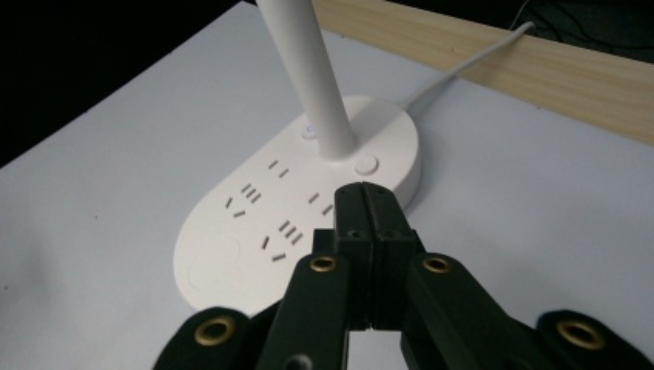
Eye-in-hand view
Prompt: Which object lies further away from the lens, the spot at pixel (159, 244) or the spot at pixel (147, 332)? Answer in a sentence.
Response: The spot at pixel (159, 244) is further.

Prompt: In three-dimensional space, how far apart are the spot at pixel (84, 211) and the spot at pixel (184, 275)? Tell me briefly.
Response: 17.8 centimeters or so.

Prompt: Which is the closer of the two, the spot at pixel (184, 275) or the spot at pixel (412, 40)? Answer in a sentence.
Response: I'd say the spot at pixel (184, 275).

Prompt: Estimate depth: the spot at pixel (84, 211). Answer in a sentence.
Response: The spot at pixel (84, 211) sits about 30.6 centimeters away.

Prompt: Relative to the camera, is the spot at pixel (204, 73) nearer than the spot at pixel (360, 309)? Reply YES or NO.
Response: NO.

